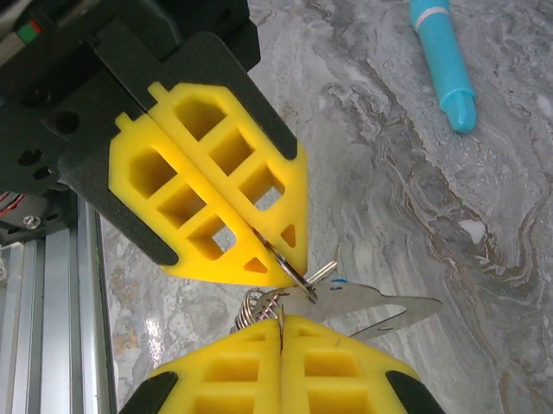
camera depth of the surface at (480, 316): 9.1 inches
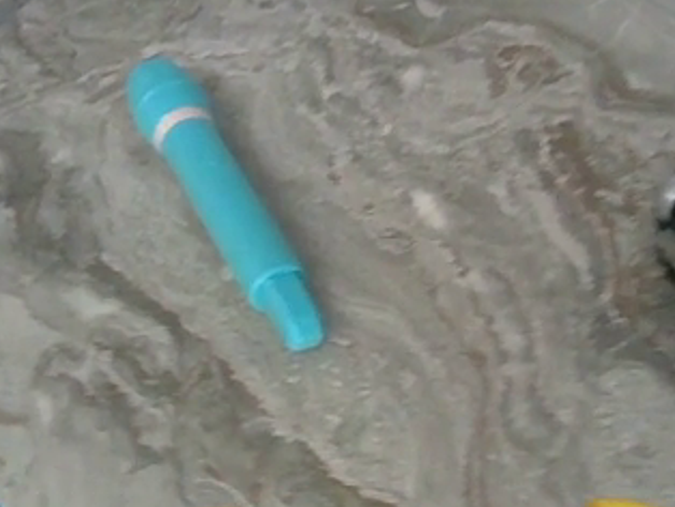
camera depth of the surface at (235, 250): 17.3 inches
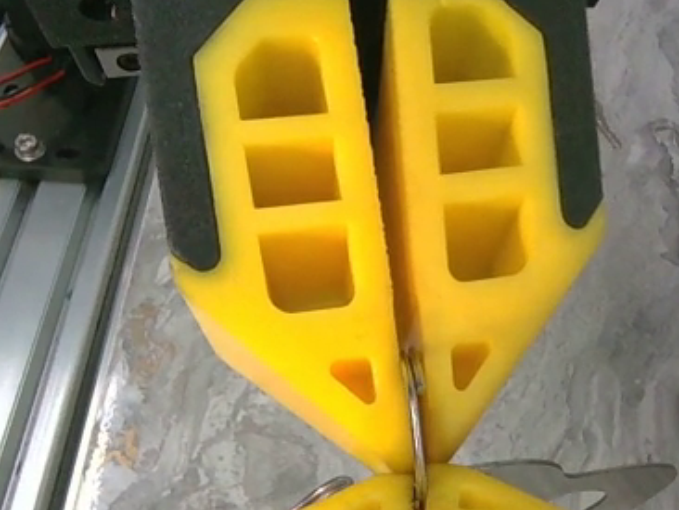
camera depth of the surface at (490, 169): 3.8 inches
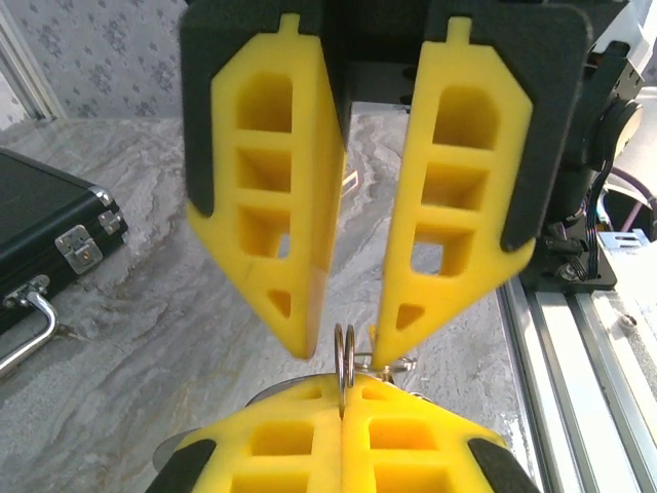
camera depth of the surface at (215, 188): 3.0 inches
